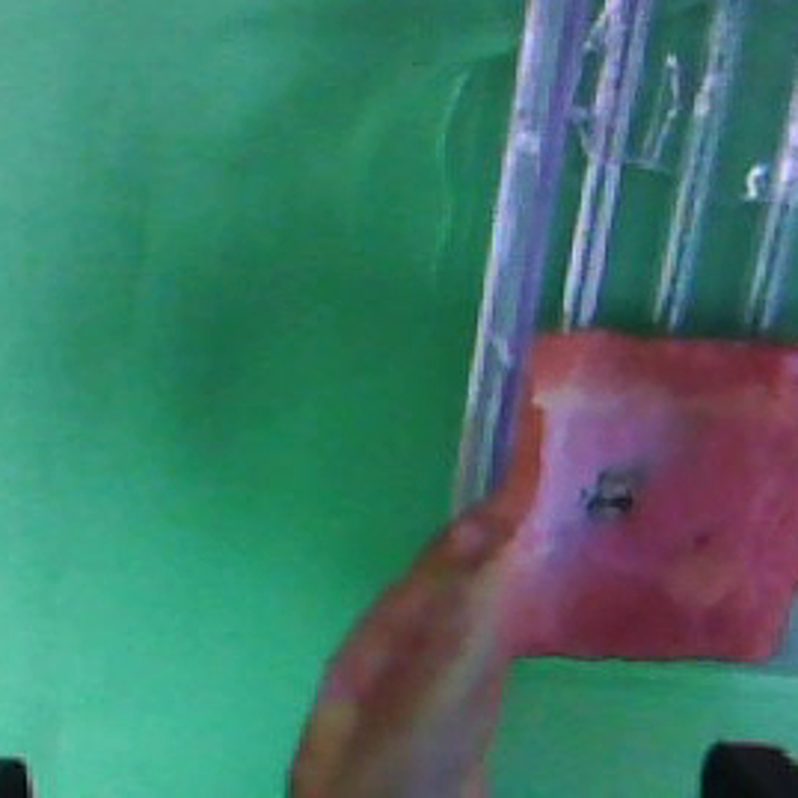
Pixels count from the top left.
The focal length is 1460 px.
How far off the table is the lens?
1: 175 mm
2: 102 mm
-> 1
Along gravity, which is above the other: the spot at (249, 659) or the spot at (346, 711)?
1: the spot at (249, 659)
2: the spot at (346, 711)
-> 2
